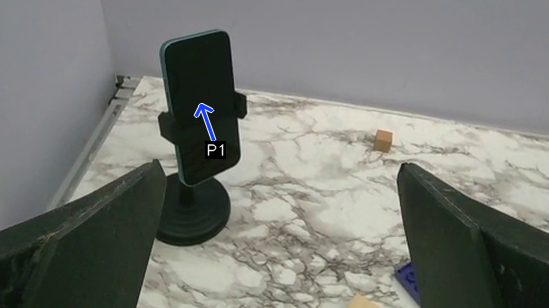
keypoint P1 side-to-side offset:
8.5 centimetres to the left
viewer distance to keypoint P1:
41.3 centimetres
